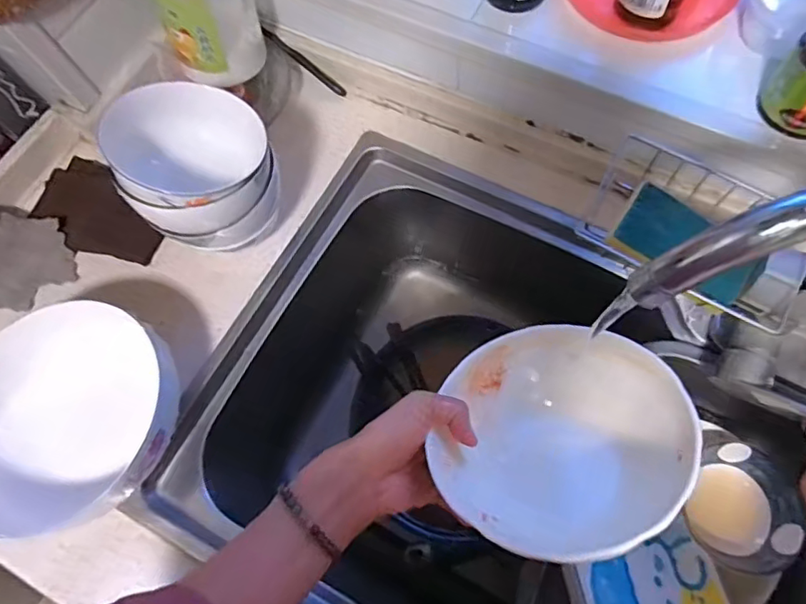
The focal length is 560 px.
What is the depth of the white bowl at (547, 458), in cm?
39.6
